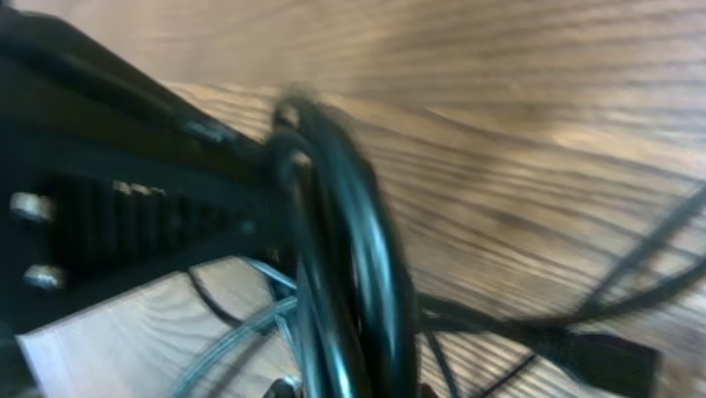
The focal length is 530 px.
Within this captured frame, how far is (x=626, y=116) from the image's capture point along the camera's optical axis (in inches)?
7.08

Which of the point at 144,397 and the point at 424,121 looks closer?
the point at 424,121

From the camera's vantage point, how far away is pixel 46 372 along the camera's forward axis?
680 millimetres

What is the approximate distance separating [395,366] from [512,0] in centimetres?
18.8

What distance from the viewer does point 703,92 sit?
6.41 inches

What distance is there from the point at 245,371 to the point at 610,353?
0.765ft

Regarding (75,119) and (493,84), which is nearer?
(75,119)

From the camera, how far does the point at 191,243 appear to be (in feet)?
0.45

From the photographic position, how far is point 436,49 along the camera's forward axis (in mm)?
248

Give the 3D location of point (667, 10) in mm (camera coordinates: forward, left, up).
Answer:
(174, -105, 63)

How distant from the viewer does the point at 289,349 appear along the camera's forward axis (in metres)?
0.31

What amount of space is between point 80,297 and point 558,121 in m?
0.17

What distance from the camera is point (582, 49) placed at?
0.19 meters

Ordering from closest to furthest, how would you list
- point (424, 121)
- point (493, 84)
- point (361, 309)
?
point (361, 309)
point (493, 84)
point (424, 121)

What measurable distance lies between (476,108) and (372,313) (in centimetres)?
16.6

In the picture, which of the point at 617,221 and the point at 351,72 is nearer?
the point at 617,221

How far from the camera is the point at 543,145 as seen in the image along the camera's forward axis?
201 millimetres

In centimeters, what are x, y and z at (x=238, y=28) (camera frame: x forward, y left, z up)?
(39.6, 8.4, 12.6)

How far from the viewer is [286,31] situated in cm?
34.6

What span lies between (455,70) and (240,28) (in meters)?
0.21

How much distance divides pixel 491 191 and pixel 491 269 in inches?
1.26

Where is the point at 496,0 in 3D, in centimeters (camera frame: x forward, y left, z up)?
(22.6, -6.1, 8.5)

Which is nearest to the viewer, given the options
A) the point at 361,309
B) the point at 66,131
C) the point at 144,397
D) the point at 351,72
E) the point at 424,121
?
the point at 361,309
